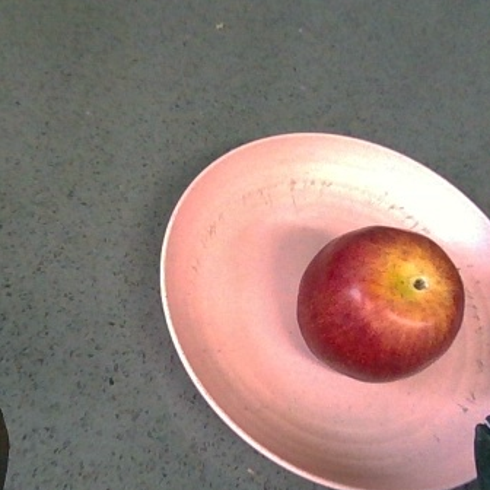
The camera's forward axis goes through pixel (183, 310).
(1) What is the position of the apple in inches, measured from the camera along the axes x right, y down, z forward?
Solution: (3.6, -0.3, 10.6)
